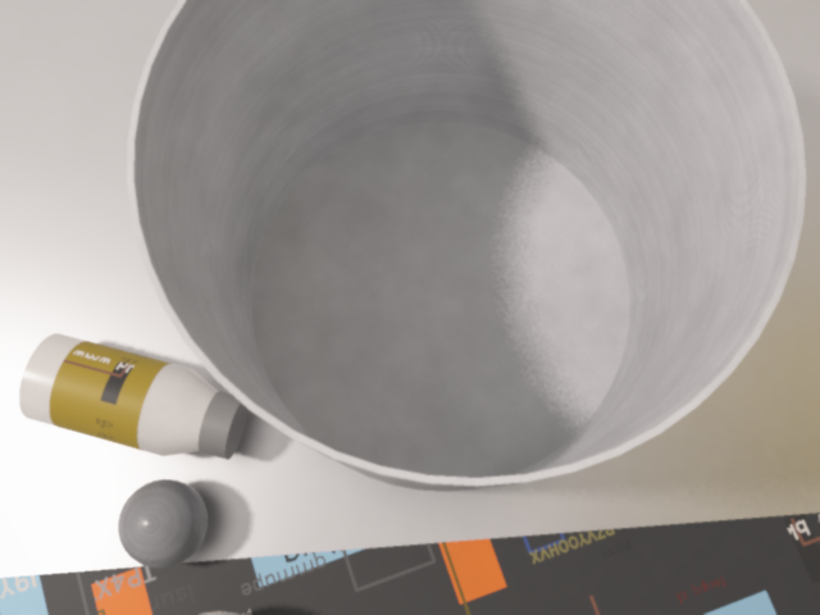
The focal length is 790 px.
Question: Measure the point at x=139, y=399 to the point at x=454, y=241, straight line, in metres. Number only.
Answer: 0.17

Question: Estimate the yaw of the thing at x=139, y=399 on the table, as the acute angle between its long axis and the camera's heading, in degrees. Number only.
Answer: 76

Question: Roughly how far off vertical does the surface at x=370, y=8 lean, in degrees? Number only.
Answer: 1

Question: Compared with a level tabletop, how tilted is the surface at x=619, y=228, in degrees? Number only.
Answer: 88

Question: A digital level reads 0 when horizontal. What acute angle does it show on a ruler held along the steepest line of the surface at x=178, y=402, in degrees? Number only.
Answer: 26

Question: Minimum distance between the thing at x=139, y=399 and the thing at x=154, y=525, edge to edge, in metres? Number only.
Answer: 0.01

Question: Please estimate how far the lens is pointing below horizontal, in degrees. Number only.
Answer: 76

